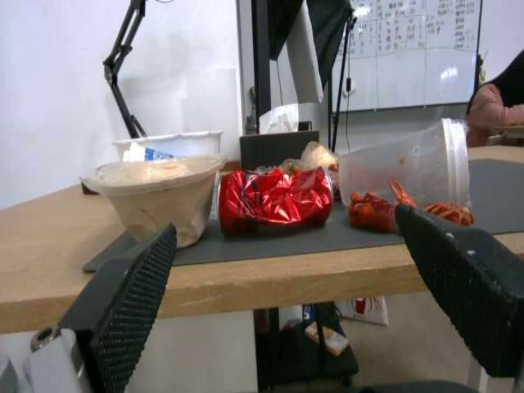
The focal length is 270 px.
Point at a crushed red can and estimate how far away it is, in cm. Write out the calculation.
Pixel: (273, 200)
Endpoints: (218, 204), (332, 194)
Span in pixels = √((332 − 218)² + (204 − 194)²) = 114 px
Real span ≈ 13.0 cm
Distance = focal length × real span / span in pixels = 270 × 13.0 / 114 = 30.8 cm
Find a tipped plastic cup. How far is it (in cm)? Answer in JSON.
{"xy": [409, 164], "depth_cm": 32.1}
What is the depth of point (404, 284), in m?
0.236
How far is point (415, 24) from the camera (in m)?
2.525
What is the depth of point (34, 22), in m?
0.787
